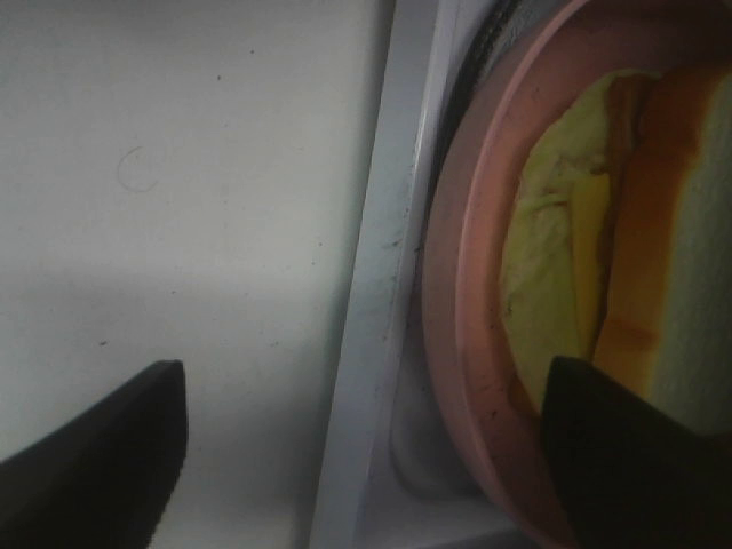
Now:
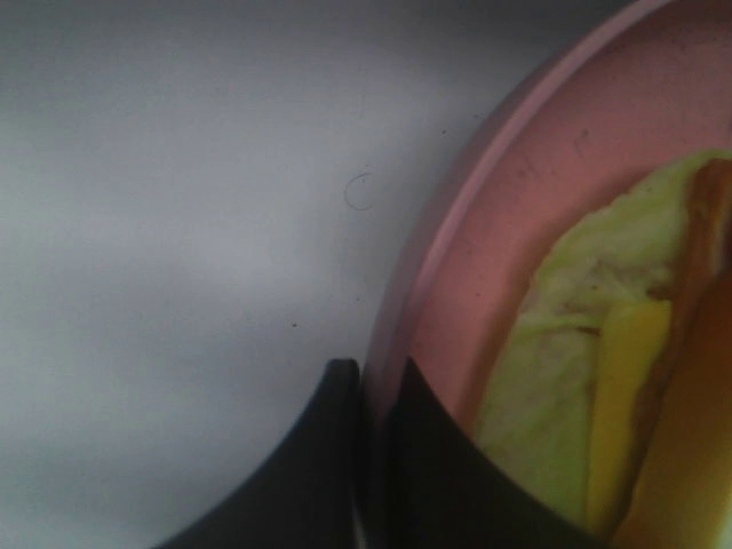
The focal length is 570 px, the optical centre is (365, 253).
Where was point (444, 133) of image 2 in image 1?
[221, 72]
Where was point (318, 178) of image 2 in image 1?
[80, 160]
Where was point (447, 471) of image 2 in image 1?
on the gripper
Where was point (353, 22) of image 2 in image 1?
out of view
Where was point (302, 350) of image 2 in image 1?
[129, 358]
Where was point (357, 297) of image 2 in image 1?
[178, 282]
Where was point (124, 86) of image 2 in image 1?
out of view
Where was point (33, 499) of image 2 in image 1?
out of view
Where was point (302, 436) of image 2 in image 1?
on the gripper
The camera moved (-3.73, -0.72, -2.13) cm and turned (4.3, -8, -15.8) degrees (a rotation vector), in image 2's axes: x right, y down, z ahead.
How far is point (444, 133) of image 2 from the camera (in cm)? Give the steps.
Match in image 1: (221, 72)
Lens distortion: small
With the camera's turn undone = (221, 72) rotated by (-4.3, 8, 15.8) degrees = (351, 100)
Parallax in x = 351 − 444 = -93 px
Pixels from centre = 351 − 365 = -14 px
Depth = (focal length × move right − pixels from centre × move ahead) ÷ parallax = (570 × (-3.73) − (-14) × (-2.13)) ÷ (-93) = (-2126.1 − 29.82) ÷ (-93) = -2155.92 ÷ (-93) = 23.2 cm
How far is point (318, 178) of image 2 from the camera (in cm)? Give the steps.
Match in image 1: (80, 160)
Lens distortion: small
With the camera's turn undone = (80, 160) rotated by (-4.3, 8, 15.8) degrees = (203, 148)
Parallax in x = 203 − 318 = -115 px
Pixels from centre = 203 − 365 = -162 px
Depth = (focal length × move right − pixels from centre × move ahead) ÷ parallax = (570 × (-3.73) − (-162) × (-2.13)) ÷ (-115) = (-2126.1 − 345.06) ÷ (-115) = -2471.16 ÷ (-115) = 21.5 cm
